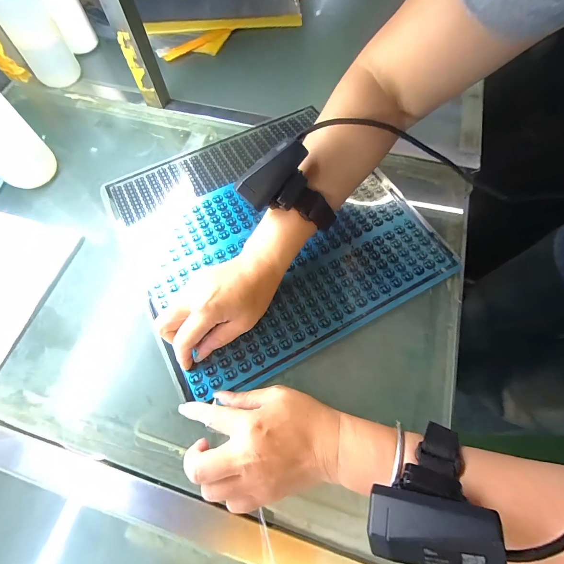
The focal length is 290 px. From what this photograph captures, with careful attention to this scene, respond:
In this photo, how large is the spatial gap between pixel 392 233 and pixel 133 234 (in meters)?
0.335

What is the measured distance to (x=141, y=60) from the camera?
0.418 meters

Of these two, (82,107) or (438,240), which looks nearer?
(438,240)

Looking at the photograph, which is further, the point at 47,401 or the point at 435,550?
the point at 47,401

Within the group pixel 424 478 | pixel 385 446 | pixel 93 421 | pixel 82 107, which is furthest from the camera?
pixel 82 107

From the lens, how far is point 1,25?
44.3cm

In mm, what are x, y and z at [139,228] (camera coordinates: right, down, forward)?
(-188, -71, 385)

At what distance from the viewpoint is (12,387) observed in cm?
30.6

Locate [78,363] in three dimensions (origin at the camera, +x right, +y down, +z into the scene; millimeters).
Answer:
(-225, 90, 319)

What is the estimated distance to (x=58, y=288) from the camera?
34.5cm

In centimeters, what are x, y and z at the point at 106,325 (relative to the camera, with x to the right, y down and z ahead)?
(-20.5, 5.0, 33.7)

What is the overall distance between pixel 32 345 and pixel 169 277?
0.165 metres

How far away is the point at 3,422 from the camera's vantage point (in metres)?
0.292

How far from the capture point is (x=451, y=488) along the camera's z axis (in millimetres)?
185

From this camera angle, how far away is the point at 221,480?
0.230m

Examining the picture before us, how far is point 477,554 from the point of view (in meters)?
0.158

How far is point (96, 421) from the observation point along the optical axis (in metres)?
0.293

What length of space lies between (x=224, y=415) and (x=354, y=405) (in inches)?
5.26

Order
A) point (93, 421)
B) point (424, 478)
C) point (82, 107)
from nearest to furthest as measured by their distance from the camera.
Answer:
1. point (424, 478)
2. point (93, 421)
3. point (82, 107)

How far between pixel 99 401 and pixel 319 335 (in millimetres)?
242

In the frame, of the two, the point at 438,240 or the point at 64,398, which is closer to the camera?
the point at 64,398

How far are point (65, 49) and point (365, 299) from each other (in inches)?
25.12

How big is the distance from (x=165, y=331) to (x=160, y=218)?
0.180 metres
